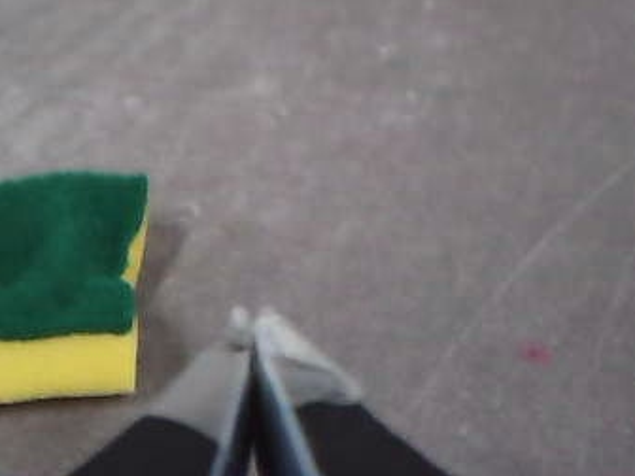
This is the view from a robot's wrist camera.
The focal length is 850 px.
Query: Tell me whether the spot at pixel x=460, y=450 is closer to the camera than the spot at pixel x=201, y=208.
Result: Yes
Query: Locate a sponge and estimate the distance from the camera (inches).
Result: x=46, y=286, 11.4 in
